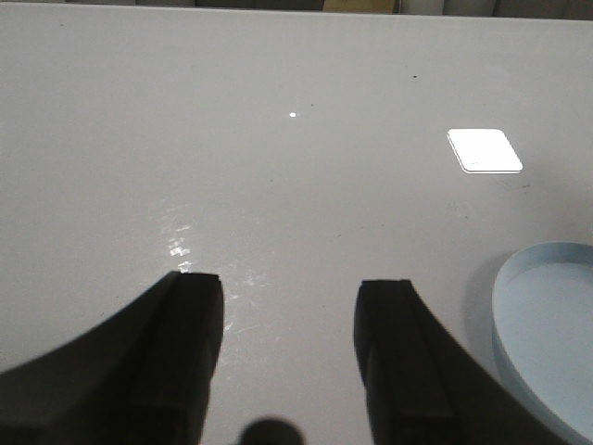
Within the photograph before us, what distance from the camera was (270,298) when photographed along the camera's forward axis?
37.9cm

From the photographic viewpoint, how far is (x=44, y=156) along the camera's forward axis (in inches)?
18.62

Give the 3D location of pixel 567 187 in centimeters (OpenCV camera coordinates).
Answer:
(29.6, -1.6, 50.3)

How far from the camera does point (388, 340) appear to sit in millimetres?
90

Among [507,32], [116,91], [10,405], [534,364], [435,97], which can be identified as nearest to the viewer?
[10,405]

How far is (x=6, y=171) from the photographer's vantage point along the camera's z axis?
45.5cm

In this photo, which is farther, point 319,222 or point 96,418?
point 319,222

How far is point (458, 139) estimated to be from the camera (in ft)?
1.793

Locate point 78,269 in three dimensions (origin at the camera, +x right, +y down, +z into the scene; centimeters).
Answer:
(-18.4, 5.6, 38.4)

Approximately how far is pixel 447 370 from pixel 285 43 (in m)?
0.647

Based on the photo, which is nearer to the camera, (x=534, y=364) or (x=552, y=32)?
(x=534, y=364)

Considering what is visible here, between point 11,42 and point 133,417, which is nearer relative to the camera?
point 133,417

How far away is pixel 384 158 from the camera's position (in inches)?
20.18

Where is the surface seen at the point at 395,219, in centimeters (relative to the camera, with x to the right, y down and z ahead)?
(9.7, 1.7, 45.1)

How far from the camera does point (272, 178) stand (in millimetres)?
477

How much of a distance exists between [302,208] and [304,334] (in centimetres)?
13.4

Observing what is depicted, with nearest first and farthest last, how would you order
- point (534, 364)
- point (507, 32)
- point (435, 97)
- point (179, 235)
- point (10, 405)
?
point (10, 405) < point (534, 364) < point (179, 235) < point (435, 97) < point (507, 32)

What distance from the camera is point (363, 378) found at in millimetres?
107

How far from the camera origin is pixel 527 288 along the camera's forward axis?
0.404 meters

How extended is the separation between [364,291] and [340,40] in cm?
64.3

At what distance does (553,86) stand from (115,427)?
2.363 ft

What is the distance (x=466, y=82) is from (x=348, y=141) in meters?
0.225

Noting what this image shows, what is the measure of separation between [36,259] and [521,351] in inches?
15.91
